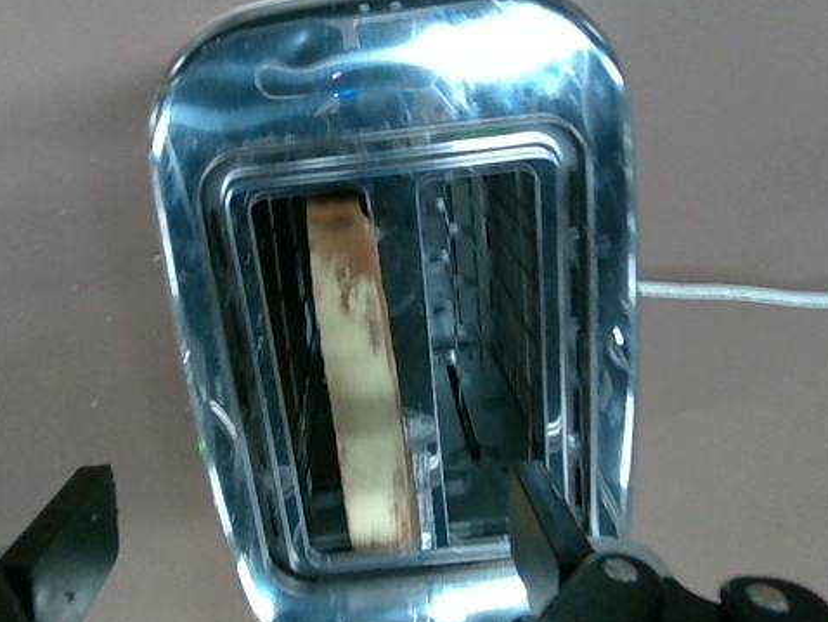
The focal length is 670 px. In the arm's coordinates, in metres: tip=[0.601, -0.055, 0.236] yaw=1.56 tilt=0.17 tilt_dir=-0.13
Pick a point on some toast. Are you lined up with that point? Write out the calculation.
Toast: at (362, 366)
Spot straight below the gripper: (325, 368)
Offset right in the picture ≈ 0.012 m
Offset up in the picture ≈ 0.001 m
Picture right, in the arm's axes = (cos(yaw), sin(yaw)) = (cos(1.56), sin(1.56)) = (0.011, 1.000)
Picture up, in the arm's axes = (-sin(yaw), cos(yaw)) = (-1.000, 0.011)
Move = offset right * picture right + offset up * picture up = 0.012 * (0.011, 1.000) + 0.001 * (-1.000, 0.011) = (-0.001, 0.012) m
Target = tip + move = (0.601, -0.055) + (-0.001, 0.012) = (0.600, -0.043) m
Length of the move = sqrt((-0.001)^2 + 0.012^2) = 0.012 m
Lined up (within 0.02 m)? 0.012 < 0.02, so yes
